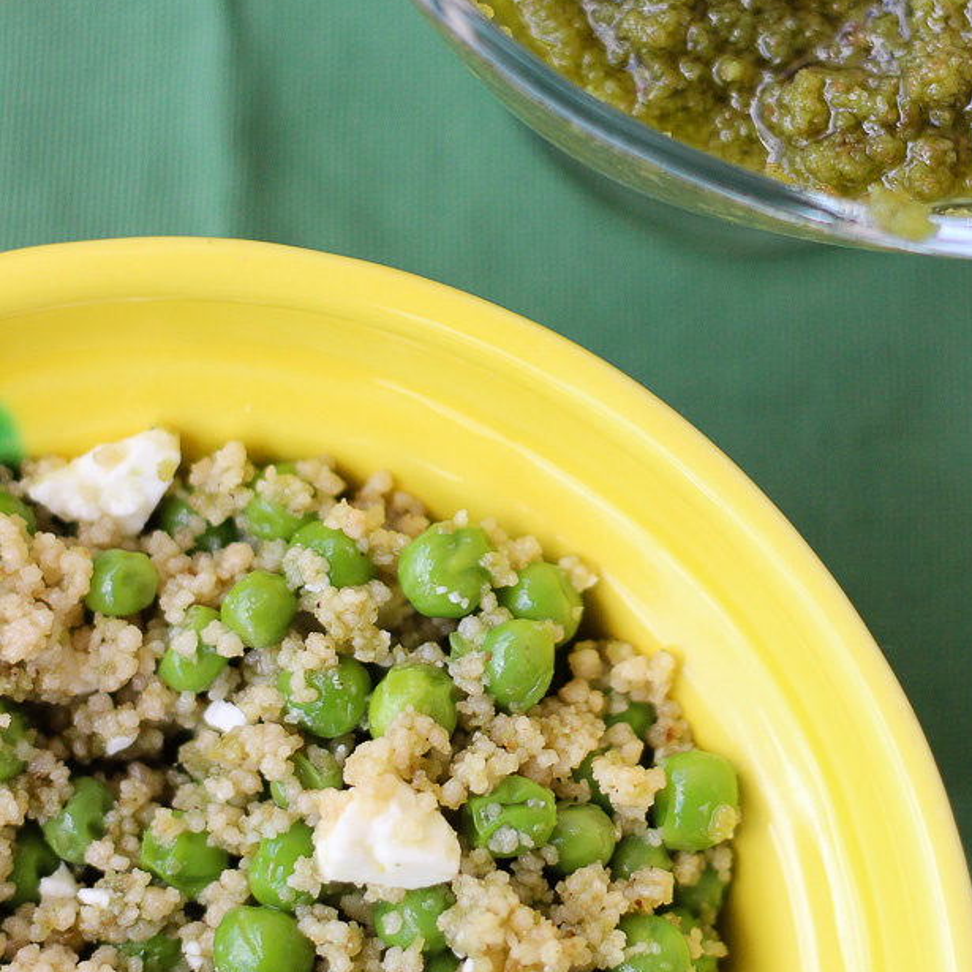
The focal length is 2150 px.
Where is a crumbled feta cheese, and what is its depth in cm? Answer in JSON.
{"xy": [113, 481], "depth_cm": 21.1}
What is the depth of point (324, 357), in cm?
21.6
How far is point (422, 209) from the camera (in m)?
0.251
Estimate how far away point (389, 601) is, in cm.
21.2
